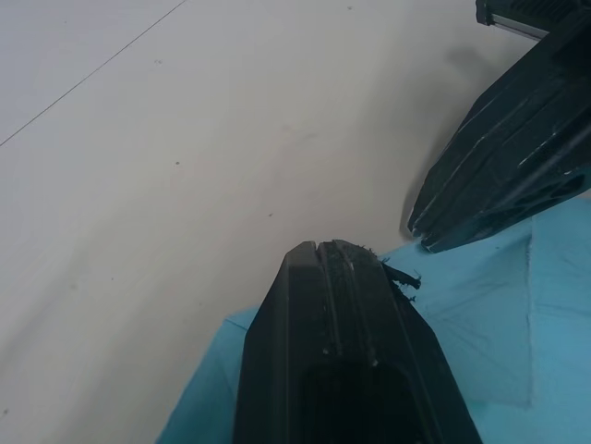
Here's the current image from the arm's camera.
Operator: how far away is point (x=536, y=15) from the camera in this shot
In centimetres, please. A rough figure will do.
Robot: 11 cm
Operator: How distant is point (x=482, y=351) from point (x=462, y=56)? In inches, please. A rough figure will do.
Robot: 5 in
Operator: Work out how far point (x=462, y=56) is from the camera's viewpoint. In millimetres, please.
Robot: 144 mm
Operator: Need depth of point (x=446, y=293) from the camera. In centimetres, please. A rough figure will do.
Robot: 9 cm
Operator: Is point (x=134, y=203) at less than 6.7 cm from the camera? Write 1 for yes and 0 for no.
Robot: 0
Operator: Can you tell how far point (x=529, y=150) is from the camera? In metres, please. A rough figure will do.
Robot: 0.08 m
